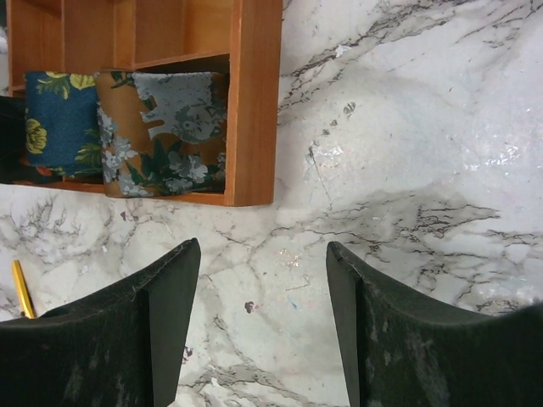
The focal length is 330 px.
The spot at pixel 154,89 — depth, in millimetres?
176

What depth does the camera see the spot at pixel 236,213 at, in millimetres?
250

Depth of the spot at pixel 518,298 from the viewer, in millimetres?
168

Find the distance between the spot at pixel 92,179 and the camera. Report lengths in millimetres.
258

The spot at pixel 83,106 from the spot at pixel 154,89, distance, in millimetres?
68

